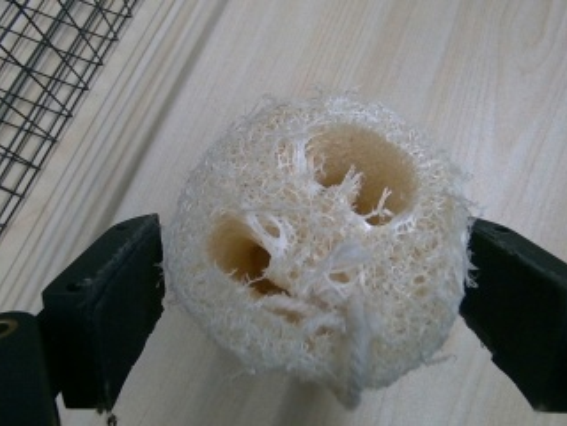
Does pixel x=353, y=130 lie beyond 0.034 metres of the camera? Yes or no?
Answer: Yes
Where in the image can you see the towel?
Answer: I'd need a view that shows the towel, and this one doesn't.
Which of pixel x=48, y=73 and the pale loofah sponge at pixel x=319, y=240 is the camera farther from?
Answer: Pixel x=48, y=73
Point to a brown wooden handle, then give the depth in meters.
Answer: I can't find the brown wooden handle in this picture.
